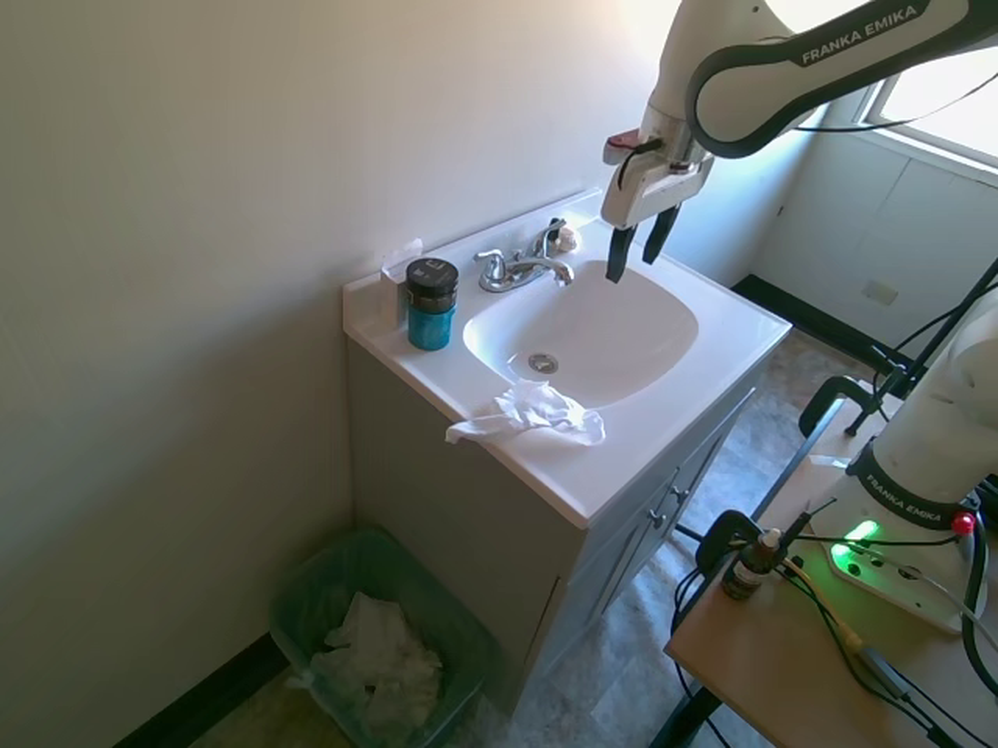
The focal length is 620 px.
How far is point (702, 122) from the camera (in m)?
0.593
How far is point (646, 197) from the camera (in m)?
0.736
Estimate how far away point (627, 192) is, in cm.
70.9
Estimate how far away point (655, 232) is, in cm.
86.3
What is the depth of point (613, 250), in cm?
80.7
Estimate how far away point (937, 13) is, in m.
0.477
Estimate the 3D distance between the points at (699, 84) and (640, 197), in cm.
15.4
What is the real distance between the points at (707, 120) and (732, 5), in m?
0.135
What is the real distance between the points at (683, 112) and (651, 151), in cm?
5.2
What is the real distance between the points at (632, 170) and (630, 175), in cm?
0.6
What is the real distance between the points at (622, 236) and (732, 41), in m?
0.237
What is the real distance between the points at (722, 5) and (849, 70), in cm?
16.6
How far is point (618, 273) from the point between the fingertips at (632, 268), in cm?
5.1
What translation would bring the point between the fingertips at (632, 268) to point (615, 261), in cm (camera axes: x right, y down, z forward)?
-3.3, -0.2, -4.9
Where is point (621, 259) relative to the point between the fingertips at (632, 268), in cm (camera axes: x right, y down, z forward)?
-2.7, -0.2, -5.9
